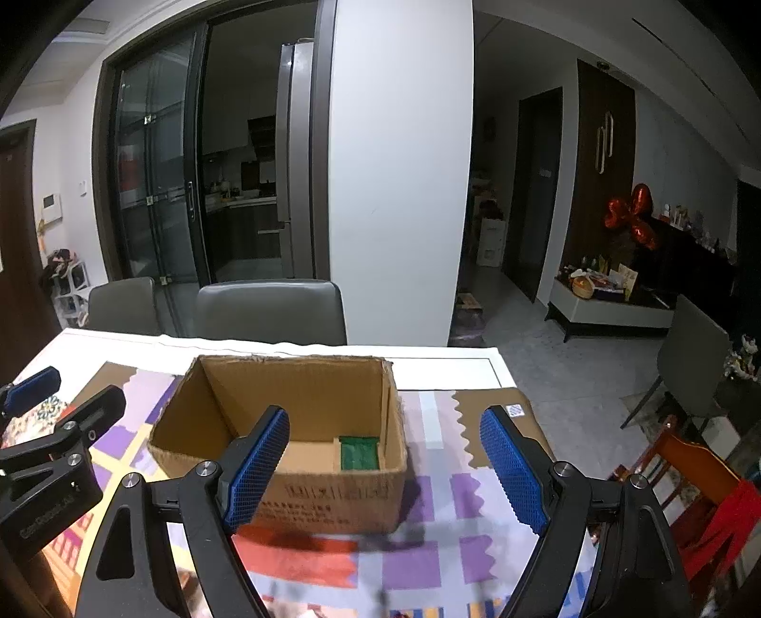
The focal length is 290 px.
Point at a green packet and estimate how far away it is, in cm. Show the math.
Pixel: (359, 453)
Opposite edges: (340, 453), (378, 453)
Size in pixels = 378 − 340 = 38 px
Real size ≈ 4.8 cm
Distance = focal length × real size / size in pixels = 290 × 4.8 / 38 = 36.6 cm
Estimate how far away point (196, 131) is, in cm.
100.6
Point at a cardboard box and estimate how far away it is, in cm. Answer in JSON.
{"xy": [325, 404], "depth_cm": 34.8}
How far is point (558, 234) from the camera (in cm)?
208.2
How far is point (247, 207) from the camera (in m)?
2.945
